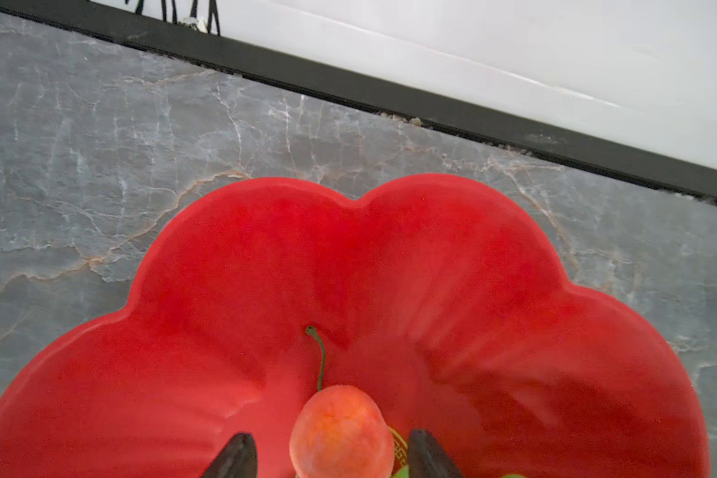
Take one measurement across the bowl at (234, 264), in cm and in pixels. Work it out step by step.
Physical span ≈ 22.7 cm
Edge pixels: (32, 360), (679, 360)
Span in pixels = 679 − 32 = 647 px
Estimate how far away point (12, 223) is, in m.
0.154
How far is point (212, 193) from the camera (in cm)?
11.1
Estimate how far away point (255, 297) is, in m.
0.132
